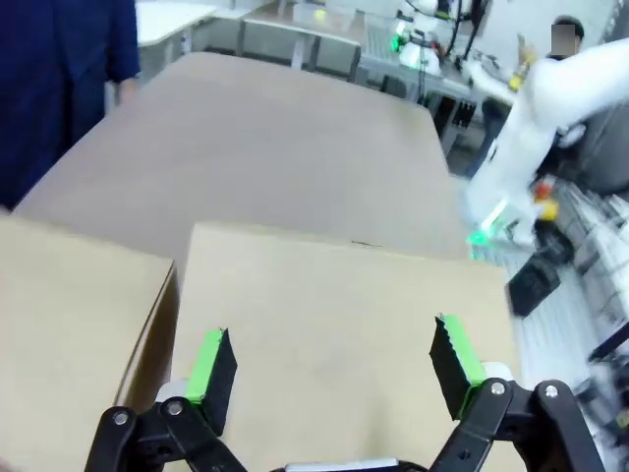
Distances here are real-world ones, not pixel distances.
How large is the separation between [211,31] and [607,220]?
8.695ft

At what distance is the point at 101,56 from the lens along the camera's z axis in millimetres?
459

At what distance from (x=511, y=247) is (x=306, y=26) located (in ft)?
4.323

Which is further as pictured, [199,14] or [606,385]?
[199,14]

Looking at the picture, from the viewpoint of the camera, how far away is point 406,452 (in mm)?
187

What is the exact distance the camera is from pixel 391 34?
199.8 cm

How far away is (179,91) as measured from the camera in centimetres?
59.4

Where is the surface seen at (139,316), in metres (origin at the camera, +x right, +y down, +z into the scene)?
(-0.112, 0.048, 0.205)

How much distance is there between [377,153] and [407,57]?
124.4 cm

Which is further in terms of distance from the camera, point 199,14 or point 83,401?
point 199,14

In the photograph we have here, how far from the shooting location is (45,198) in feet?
1.168

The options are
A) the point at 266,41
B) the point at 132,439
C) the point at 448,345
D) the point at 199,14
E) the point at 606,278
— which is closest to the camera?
the point at 132,439

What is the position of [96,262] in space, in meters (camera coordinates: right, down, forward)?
(-0.155, 0.015, 0.222)

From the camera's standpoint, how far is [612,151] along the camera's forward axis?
224.5cm

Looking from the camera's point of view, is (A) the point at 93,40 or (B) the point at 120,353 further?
(A) the point at 93,40

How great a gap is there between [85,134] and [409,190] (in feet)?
1.795

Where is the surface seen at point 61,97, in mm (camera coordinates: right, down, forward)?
(-382, -216, 410)

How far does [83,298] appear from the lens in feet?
0.657

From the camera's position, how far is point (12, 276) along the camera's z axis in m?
0.190

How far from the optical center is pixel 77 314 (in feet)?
0.630

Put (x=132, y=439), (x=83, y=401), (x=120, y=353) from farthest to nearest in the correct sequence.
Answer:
1. (x=120, y=353)
2. (x=83, y=401)
3. (x=132, y=439)

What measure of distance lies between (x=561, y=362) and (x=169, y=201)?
0.739 m
